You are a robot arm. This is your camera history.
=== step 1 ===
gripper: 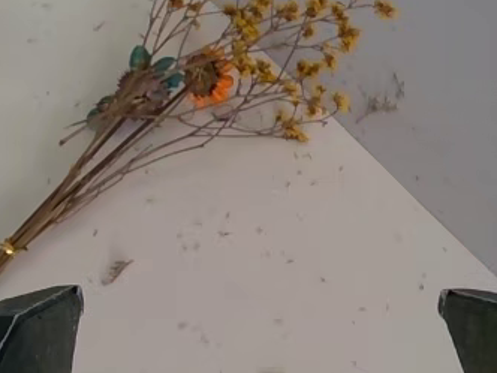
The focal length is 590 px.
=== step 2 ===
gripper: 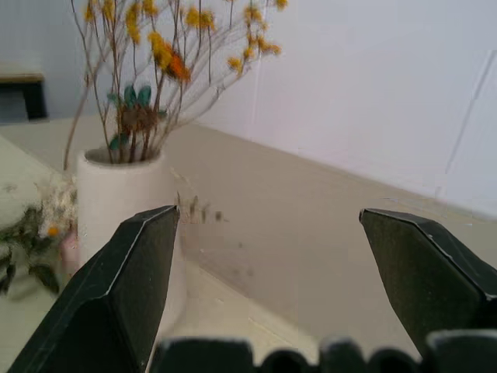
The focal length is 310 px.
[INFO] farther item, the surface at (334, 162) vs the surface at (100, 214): surface at (334, 162)
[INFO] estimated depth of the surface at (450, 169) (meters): 0.51
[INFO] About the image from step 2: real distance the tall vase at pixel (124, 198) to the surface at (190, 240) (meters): 0.19
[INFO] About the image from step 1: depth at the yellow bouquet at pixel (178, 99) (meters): 0.33
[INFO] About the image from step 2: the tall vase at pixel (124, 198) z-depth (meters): 0.20
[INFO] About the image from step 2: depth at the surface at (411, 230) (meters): 0.08
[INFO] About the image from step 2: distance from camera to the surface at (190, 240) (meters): 0.38
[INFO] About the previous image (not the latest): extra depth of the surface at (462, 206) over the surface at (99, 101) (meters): 0.12
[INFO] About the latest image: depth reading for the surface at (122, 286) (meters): 0.06
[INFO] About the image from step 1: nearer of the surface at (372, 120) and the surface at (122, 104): surface at (122, 104)
